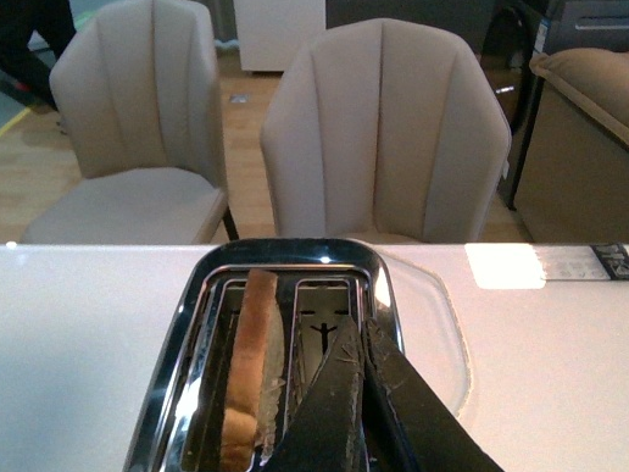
### Determine whether the bread @ (251, 361) is positioned at a distance of less than 20 centimetres from the camera.
Options: No | Yes
No

### Could you check if point (465, 457) is closer to the camera than 3.1 centimetres?
Options: Yes | No
No

### How far off is point (413, 156) from whoever took this picture?
Options: 71 centimetres | 47 centimetres | 107 centimetres
107 centimetres

### Answer this for the image: point (155, 449) closer to the camera than point (565, 4)?
Options: No | Yes
Yes

### Please verify whether the lens is less than 50 centimetres from point (349, 198).
Options: No | Yes
No

